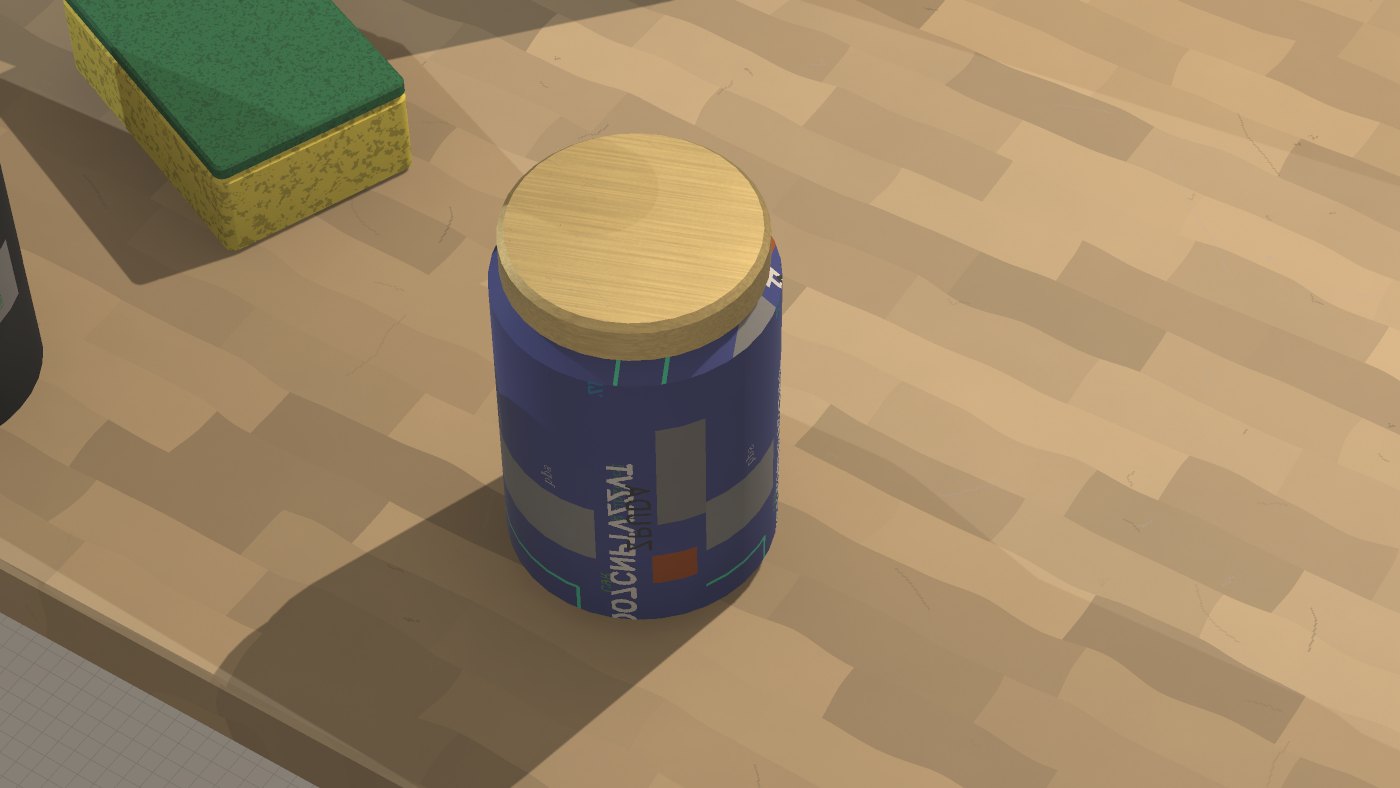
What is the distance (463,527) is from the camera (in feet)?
3.325

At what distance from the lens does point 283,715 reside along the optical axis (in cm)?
96.9

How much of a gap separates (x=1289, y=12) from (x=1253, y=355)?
0.532 ft

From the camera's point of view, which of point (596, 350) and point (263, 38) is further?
point (263, 38)

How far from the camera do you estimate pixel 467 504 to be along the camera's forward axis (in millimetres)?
1019

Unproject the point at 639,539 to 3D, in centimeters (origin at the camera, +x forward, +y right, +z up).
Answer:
(95.4, -1.7, -4.2)

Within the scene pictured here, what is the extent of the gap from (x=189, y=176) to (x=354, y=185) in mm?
55

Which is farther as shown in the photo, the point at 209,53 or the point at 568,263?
the point at 209,53

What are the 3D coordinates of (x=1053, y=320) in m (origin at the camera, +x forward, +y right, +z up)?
(1.067, 0.114, 0.024)

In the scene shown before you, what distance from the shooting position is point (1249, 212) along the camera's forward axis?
1.098 m

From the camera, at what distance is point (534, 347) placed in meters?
0.909

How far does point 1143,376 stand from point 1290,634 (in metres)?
0.107

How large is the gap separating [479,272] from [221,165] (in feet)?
0.297

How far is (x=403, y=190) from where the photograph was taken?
110.7cm

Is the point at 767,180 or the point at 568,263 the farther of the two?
the point at 767,180

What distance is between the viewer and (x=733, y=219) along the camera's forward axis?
91.5cm

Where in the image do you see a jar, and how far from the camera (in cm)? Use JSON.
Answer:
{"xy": [638, 374], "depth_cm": 90.2}

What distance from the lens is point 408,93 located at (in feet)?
3.729
